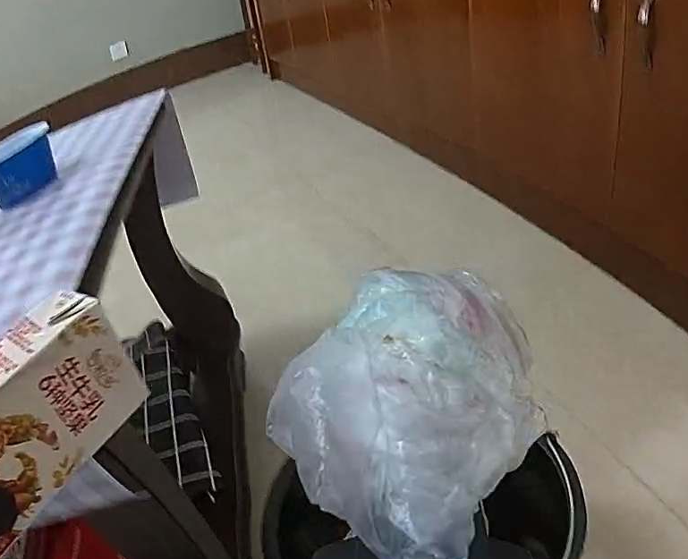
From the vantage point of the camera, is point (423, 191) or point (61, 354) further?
point (423, 191)

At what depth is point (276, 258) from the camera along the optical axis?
3.755ft

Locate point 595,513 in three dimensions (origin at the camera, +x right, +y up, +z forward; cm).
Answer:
(30.0, -27.8, 56.7)

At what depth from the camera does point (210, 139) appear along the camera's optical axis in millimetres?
1880

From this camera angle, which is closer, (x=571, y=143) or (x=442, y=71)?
(x=571, y=143)

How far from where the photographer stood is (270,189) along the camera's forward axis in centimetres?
143.2

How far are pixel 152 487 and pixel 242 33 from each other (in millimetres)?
2778

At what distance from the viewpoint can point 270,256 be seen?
1155 mm

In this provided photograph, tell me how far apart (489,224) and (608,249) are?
0.933ft

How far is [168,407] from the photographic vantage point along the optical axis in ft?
2.230

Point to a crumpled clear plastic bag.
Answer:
[410, 403]

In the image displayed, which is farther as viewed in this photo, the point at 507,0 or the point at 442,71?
the point at 442,71

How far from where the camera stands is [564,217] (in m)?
0.978

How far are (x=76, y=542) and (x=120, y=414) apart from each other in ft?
1.510

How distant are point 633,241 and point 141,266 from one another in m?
0.750

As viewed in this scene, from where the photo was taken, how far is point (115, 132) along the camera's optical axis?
55.3cm

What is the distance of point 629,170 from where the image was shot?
2.507 feet

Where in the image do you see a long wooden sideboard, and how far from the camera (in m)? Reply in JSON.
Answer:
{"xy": [589, 28], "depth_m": 0.721}

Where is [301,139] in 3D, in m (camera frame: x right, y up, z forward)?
(-0.137, 0.441, 1.689)
